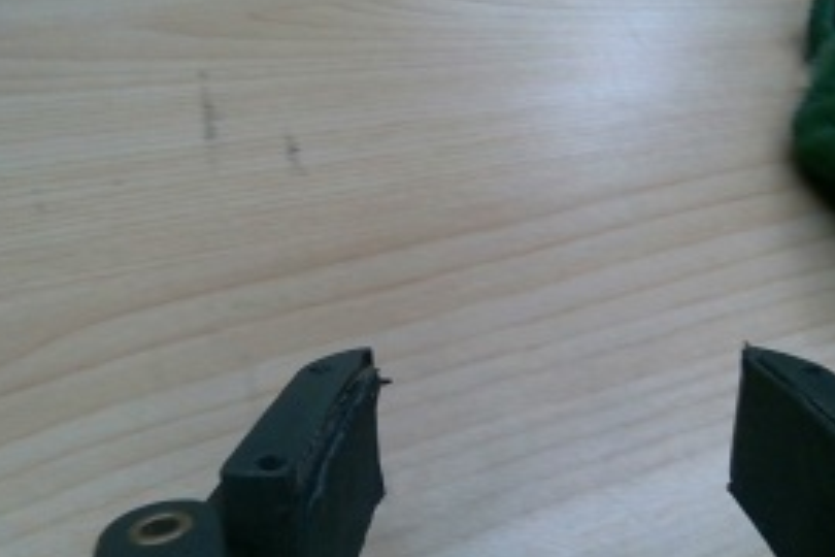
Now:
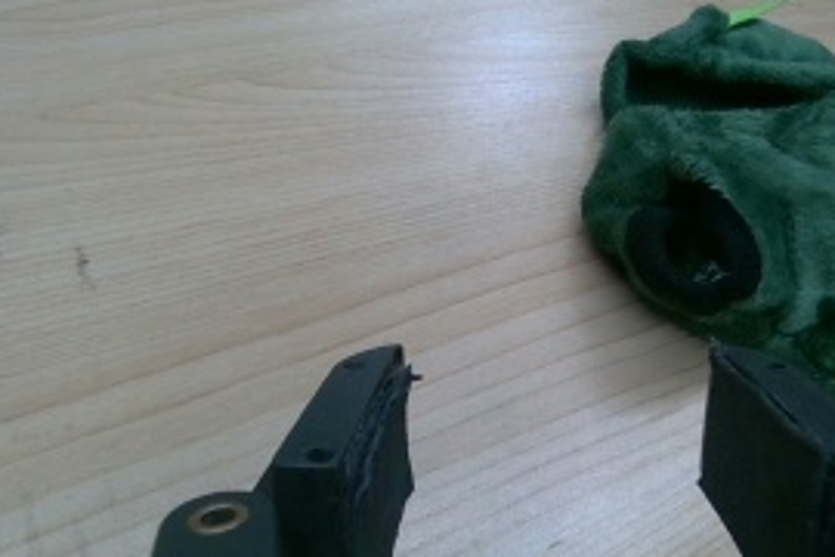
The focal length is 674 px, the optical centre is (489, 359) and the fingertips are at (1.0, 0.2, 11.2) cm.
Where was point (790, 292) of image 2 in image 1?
out of view
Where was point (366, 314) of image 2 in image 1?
[569, 219]
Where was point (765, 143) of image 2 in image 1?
out of view
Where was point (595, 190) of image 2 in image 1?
[811, 112]
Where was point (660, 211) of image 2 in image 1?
out of view
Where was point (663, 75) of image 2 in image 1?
out of view
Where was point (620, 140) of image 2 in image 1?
out of view
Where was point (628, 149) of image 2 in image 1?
out of view
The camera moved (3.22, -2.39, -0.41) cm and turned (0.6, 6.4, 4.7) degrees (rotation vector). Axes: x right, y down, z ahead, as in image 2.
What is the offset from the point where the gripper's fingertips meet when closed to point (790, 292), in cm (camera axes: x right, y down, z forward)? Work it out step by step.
Match in image 1: out of view, so can't triangulate
Estimated depth ~ 18.4 cm
Right of the camera = (x - centre x) * depth / focal length = (790 - 489) * 18.4 / 674 = 8.2 cm
Down from the camera = (y - centre y) * depth / focal length = (292 - 359) * 18.4 / 674 = -1.8 cm
Offset = (right, down, depth) - fingertips = (8.2, -1.8, 18.4) - (1.0, 0.2, 11.2) = (7.2, -2.0, 7.2) cm
Between the fingers? no
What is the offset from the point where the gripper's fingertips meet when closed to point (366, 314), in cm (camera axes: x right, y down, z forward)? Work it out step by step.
Match in image 1: (569, 219)
Lens distortion: small
Without the rotation = (569, 219) rotated by (-0.6, -6.4, -4.7) degrees = (482, 224)
Disparity in x = 482 - 366 = 116 px
Pixels from centre = 482 - 489 = -7 px
Depth = (focal length * move right - pixels from centre * move ahead) / disparity = (674 * 3.22 - (-7) * (-0.41)) / 116 = (2170.28 - 2.87) / 116 = 2167.41 / 116 = 18.7 cm
Right of the camera = (x - centre x) * depth / focal length = (366 - 489) * 18.7 / 674 = -3.4 cm
Down from the camera = (y - centre y) * depth / focal length = (314 - 359) * 18.7 / 674 = -1.2 cm
Offset = (right, down, depth) - fingertips = (-3.4, -1.2, 18.7) - (1.0, 0.2, 11.2) = (-4.4, -1.4, 7.5) cm
Between the fingers? no
